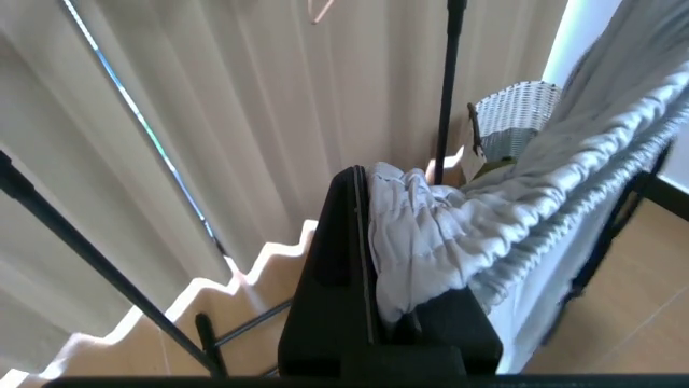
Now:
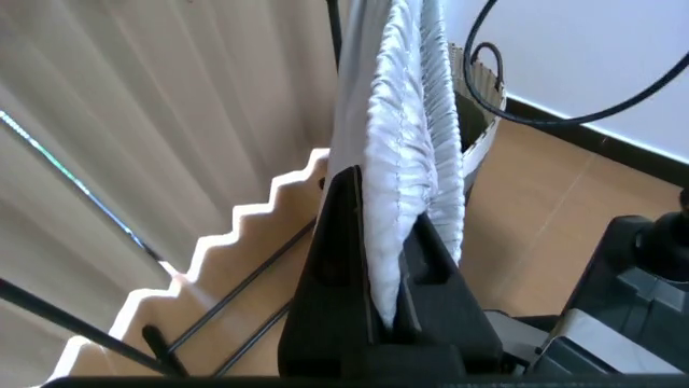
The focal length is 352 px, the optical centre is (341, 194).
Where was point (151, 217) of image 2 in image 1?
[228, 213]
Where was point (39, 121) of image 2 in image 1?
[155, 108]
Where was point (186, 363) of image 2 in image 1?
[228, 361]
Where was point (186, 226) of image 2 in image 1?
[256, 228]
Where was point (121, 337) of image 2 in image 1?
[174, 320]
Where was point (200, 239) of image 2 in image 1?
[267, 245]
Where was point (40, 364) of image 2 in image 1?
[106, 320]
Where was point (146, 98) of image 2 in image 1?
[250, 102]
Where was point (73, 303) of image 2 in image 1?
[144, 277]
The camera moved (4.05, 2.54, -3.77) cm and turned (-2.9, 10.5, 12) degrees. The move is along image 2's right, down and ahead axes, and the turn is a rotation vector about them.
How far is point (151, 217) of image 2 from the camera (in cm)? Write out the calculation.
Same point in image 1: (228, 213)
Lens distortion: small
Corrected for the turn = (228, 213) rotated by (2.9, -10.5, -12) degrees = (158, 228)
Parallax in y = 228 - 217 = 11 px
Pixels from centre = 228 - 194 = 34 px
Depth = (focal length * move down - pixels from centre * move ahead) / parallax = (352 * 2.54 - 34 * (-3.77)) / 11 = (894.08 - (-128.18)) / 11 = 1022.26 / 11 = 92.9 cm
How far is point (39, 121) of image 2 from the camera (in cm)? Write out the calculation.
Same point in image 1: (155, 108)
Lens distortion: small
Corrected for the turn = (155, 108) rotated by (2.9, -10.5, -12) degrees = (41, 130)
Parallax in y = 130 - 121 = 9 px, too small to triangulate
Depth ~ 65.9 cm
